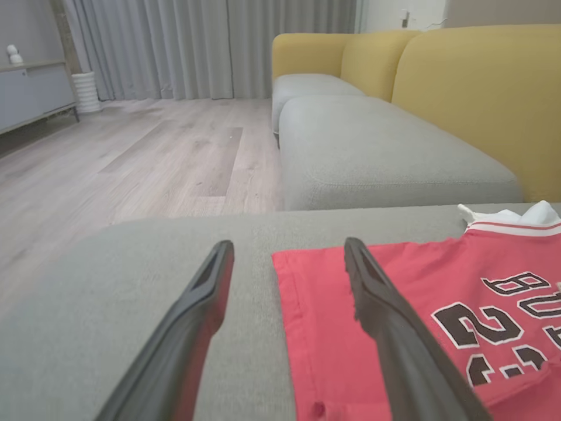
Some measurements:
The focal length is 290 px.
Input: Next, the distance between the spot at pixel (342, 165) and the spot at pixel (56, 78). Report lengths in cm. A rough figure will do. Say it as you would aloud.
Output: two hundred seventy-three centimetres
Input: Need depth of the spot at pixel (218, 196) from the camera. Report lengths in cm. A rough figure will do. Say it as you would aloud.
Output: one hundred thirty-four centimetres
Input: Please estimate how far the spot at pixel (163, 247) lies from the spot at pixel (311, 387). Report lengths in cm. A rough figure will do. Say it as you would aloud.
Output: twenty-seven centimetres
